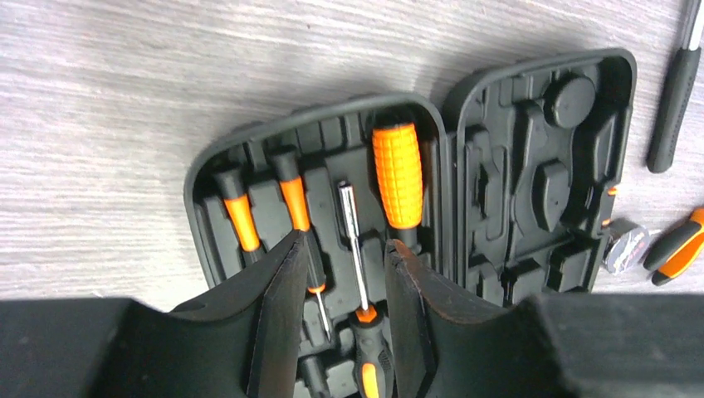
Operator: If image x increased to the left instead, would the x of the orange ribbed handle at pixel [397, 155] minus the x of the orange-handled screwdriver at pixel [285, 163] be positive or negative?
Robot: Negative.
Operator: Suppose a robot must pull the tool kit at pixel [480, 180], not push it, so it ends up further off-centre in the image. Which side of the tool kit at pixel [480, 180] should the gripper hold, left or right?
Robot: Right.
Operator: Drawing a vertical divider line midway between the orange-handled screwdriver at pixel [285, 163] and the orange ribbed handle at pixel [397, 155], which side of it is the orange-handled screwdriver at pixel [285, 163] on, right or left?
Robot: Left.
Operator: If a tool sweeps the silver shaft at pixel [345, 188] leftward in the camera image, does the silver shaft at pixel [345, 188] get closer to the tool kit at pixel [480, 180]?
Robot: No.
